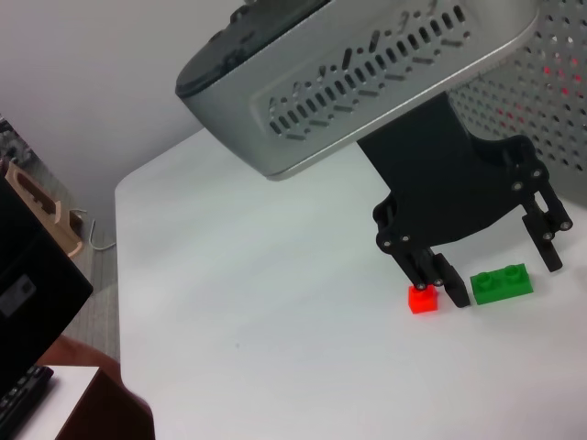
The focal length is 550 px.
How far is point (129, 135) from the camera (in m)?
0.758
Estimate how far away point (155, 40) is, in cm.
70.8
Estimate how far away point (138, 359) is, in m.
0.436
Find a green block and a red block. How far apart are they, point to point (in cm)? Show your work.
Green block: pixel (501, 282), depth ≈ 32.1 cm
Red block: pixel (423, 299), depth ≈ 33.6 cm
Difference across the image ≈ 4.3 cm
Depth difference = 33.6 - 32.1 = 1.5 cm
Distance = sqrt(difference across the image^2 + depth difference^2) = sqrt(4.3^2 + 1.5^2) = 4.6 cm
